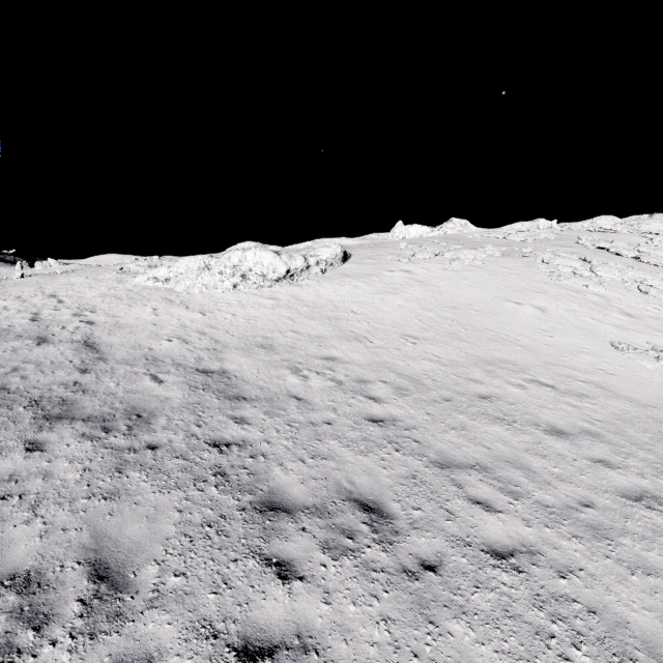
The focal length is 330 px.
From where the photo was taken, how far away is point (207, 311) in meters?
18.0

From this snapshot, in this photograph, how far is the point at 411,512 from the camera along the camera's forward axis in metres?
6.23

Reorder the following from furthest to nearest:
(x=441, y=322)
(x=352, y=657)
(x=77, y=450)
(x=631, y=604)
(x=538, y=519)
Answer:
(x=441, y=322), (x=77, y=450), (x=538, y=519), (x=631, y=604), (x=352, y=657)

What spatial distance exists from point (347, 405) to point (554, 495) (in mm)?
5247

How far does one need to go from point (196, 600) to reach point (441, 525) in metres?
4.13

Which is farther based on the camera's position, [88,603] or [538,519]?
[538,519]

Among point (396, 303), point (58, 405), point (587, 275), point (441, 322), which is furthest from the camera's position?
point (587, 275)

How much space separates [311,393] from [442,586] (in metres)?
6.13

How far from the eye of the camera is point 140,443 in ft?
23.7

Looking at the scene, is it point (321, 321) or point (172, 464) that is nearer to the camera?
point (172, 464)

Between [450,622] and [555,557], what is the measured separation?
2.48 m

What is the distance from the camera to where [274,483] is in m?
6.57

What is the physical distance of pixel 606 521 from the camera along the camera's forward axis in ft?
21.4

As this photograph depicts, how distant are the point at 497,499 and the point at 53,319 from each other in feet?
64.3

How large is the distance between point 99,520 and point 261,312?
1340 cm

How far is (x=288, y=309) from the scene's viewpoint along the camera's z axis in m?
18.6

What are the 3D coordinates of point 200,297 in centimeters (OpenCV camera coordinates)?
(-808, -208, 2044)

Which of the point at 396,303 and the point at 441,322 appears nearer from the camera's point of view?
the point at 441,322

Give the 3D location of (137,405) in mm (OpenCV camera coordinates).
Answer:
(-5122, 1953, 8742)

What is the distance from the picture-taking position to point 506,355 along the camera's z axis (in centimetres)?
1399

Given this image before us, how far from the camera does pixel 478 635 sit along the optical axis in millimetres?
4367

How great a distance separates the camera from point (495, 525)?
6.14 meters

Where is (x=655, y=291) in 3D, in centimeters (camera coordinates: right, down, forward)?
(1979, -244, 2027)
